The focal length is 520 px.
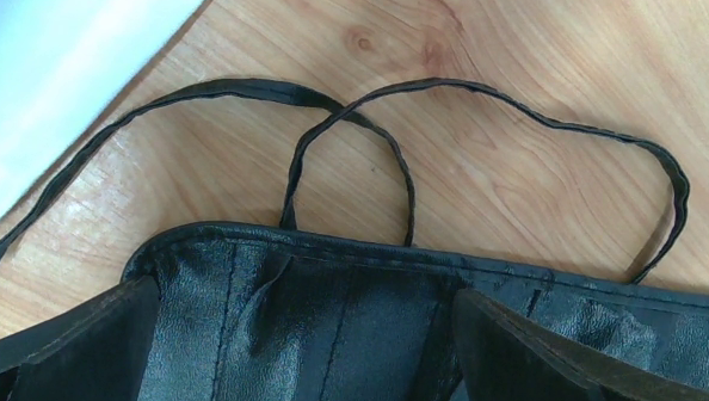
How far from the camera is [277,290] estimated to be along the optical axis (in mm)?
147

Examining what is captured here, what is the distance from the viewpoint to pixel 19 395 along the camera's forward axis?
7.2 centimetres

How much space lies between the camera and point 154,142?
0.438 ft

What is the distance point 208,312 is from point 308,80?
2.84 inches

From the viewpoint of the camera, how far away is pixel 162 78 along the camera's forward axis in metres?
0.13

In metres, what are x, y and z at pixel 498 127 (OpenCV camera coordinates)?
(0.039, -0.020, 0.148)

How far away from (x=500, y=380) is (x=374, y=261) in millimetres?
50

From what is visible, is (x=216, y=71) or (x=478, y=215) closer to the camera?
(x=216, y=71)

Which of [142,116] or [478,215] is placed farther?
[478,215]

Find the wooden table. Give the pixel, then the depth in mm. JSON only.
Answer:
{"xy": [531, 35], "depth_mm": 141}

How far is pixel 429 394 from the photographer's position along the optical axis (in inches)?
6.49

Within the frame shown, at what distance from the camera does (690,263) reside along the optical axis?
171 mm

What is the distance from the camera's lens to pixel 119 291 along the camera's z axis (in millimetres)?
122

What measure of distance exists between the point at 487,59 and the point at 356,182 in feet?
0.15

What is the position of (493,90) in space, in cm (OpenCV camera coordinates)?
(3.3, -2.7, 13.0)

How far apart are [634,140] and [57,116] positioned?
15.6 centimetres

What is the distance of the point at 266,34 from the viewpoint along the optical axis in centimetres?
13.0

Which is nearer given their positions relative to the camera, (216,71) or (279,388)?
(216,71)
